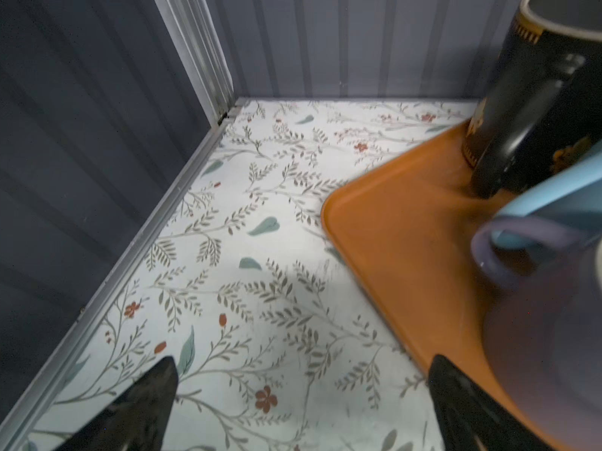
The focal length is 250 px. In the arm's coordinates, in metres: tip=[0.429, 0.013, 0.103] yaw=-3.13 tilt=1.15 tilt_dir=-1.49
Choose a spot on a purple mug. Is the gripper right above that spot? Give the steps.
Purple mug: at (585, 351)
Going straight down, the gripper lands at: (321, 402)
Gap right in the picture ≈ 0.117 m
Gap up in the picture ≈ 0.008 m
Picture right, in the arm's axes = (cos(yaw), sin(yaw)) = (cos(-3.13), sin(-3.13)) = (-1.000, -0.012)
Picture up, in the arm's axes = (-sin(yaw), cos(yaw)) = (0.012, -1.000)
Move = gap right × picture right + gap up × picture up = 0.117 × (-1.000, -0.012) + 0.008 × (0.012, -1.000) = (-0.117, -0.009) m
Goal = tip + move = (0.429, 0.013) + (-0.117, -0.009) = (0.312, 0.004) m
Distance to move = √((-0.117)² + (-0.009)²) = 0.117 m
Lined up (within 0.02 m)? 0.117 ≥ 0.02, so no
